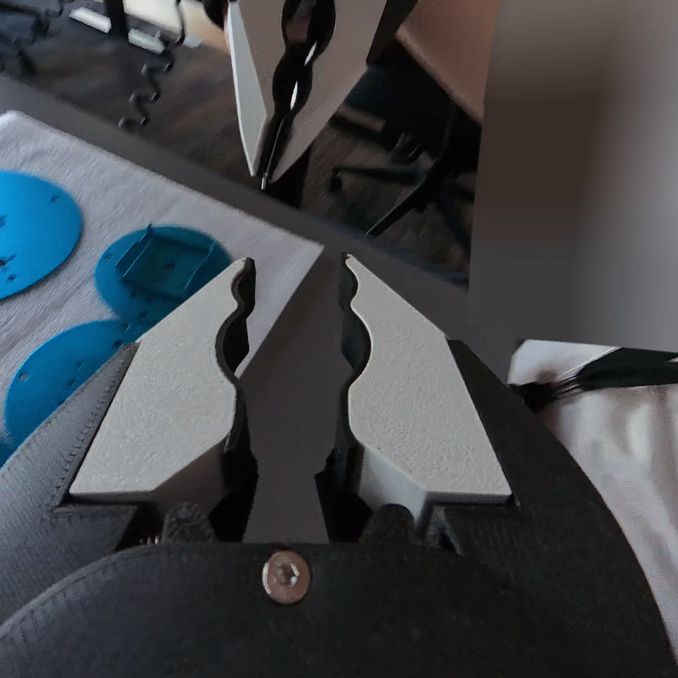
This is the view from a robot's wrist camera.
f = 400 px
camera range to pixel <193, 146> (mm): 1393
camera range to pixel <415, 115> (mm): 950
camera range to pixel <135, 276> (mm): 225
